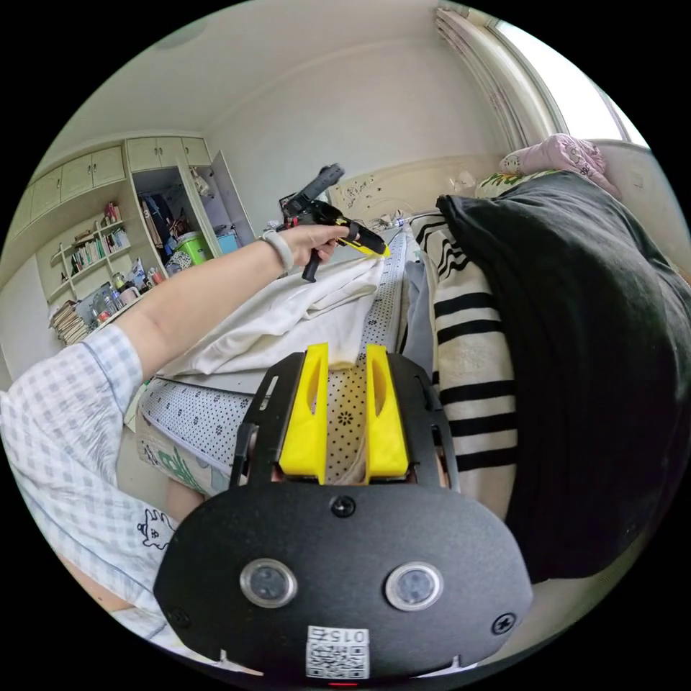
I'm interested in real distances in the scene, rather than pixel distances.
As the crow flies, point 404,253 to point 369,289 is 10.1 inches.
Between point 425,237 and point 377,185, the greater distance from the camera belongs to point 377,185.
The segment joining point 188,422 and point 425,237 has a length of 14.0 inches.
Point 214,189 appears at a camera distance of 77.6 inches.
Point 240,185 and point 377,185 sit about 70.2 inches from each other.
